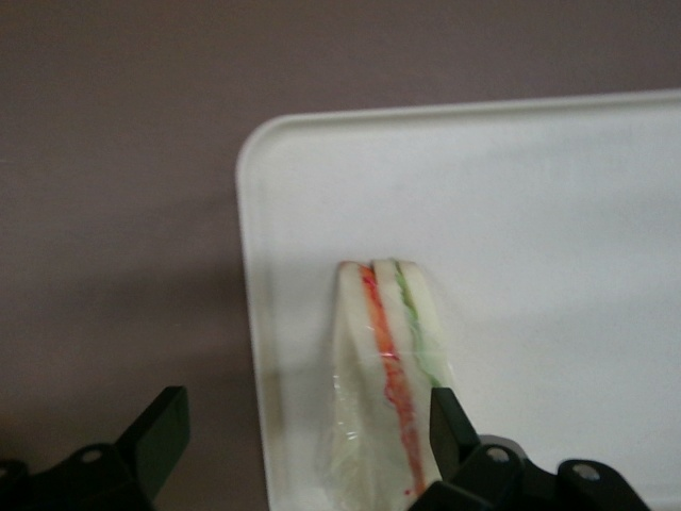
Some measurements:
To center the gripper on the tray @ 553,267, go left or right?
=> right
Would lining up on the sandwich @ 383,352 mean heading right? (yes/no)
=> yes
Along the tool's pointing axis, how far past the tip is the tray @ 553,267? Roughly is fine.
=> 10 centimetres
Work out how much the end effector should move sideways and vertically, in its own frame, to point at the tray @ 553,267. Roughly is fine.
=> right: 14 centimetres and up: 3 centimetres
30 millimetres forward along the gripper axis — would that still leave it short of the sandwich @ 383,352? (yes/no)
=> yes
